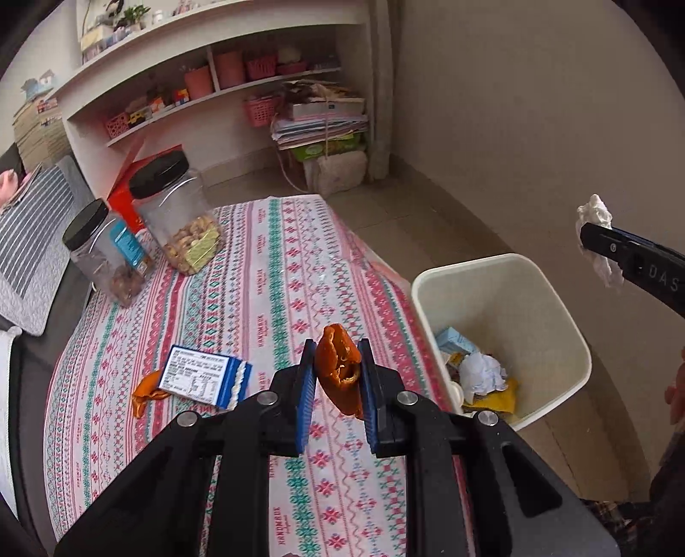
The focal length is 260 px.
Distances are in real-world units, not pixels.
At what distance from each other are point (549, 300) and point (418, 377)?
240 mm

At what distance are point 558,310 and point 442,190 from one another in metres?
0.601

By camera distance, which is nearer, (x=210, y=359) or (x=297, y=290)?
(x=210, y=359)

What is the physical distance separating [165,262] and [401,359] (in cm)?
39.3

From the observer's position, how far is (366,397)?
0.083 metres

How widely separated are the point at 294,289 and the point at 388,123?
743 mm

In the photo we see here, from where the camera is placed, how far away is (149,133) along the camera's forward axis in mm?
764

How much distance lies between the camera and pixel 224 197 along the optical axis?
1.012 m

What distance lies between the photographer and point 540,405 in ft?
0.936

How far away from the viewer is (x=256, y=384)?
24.7cm

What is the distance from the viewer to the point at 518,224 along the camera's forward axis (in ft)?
1.745

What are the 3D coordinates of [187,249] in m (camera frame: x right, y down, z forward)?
(-0.215, -0.049, 0.332)

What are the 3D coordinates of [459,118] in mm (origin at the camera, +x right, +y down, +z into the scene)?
(340, -458, 572)

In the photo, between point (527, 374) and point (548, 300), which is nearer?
point (548, 300)

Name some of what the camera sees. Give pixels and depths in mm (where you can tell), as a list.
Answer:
- blue-and-white packet (201, 377): 234 mm
- bin (433, 274): 322 mm
- tissue (595, 212)
- patterned tablecloth (274, 274): 327 mm

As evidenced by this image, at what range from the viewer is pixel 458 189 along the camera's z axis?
0.696 m

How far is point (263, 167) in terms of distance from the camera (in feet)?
3.744

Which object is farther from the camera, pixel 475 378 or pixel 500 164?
pixel 500 164
